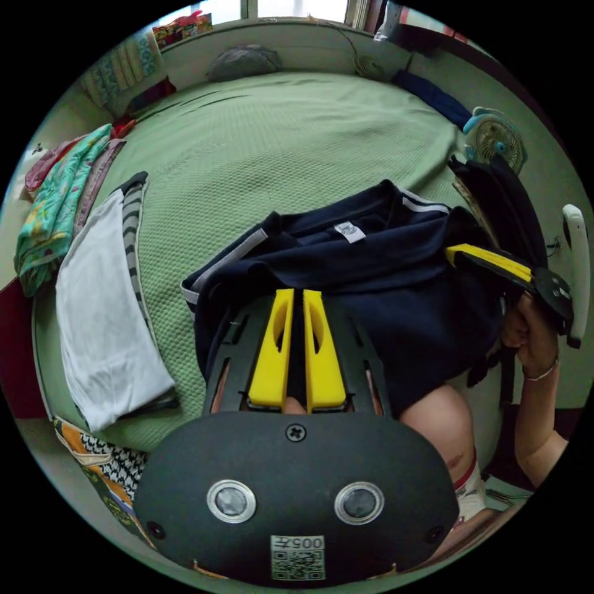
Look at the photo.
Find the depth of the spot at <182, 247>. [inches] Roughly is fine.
Approximately 8 in

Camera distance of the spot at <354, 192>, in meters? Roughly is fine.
Approximately 0.23 m

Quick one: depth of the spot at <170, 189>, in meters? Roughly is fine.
Approximately 0.21 m

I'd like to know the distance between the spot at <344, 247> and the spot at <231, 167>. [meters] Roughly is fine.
Approximately 0.23 m

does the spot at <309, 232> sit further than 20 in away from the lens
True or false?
False

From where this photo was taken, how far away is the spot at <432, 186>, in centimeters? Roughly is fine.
Approximately 25 cm

